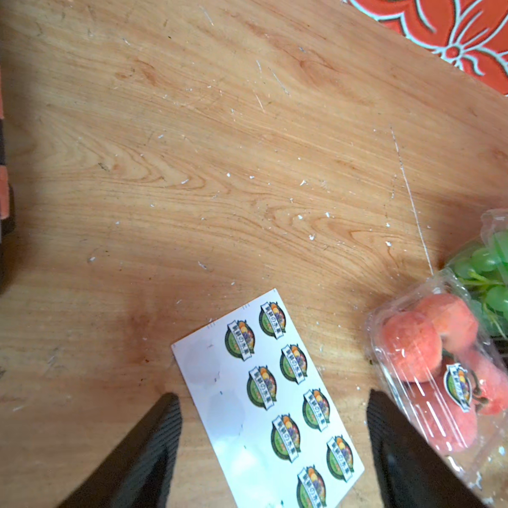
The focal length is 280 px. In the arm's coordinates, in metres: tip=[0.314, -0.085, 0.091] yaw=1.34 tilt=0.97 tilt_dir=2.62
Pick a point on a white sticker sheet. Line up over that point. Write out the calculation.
White sticker sheet: pixel (233, 423)
Going straight down, the gripper lands at: (218, 400)
Gap right in the picture ≈ 0.009 m
Gap up in the picture ≈ -0.011 m
Picture right, in the arm's axes = (cos(yaw), sin(yaw)) = (cos(1.34), sin(1.34)) = (0.229, 0.973)
Picture up, in the arm's axes = (-sin(yaw), cos(yaw)) = (-0.973, 0.229)
Move = gap right * picture right + gap up * picture up = 0.009 * (0.229, 0.973) + (-0.011) * (-0.973, 0.229) = (0.013, 0.006) m
New position = tip + move = (0.314, -0.085) + (0.013, 0.006) = (0.327, -0.079) m
Length of the move = sqrt(0.013^2 + 0.006^2) = 0.014 m
Lined up before moving (within 0.02 m)? 0.014 < 0.02, so yes
